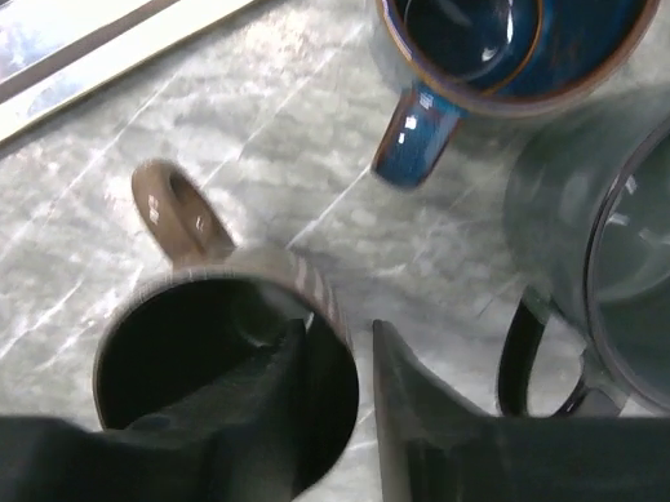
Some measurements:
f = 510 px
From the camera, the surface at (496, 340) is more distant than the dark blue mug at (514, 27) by 4 centimeters.
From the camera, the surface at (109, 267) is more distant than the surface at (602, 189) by 10 centimeters.
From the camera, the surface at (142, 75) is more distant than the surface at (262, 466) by 11 centimeters.
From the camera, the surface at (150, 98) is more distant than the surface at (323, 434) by 3 centimeters.
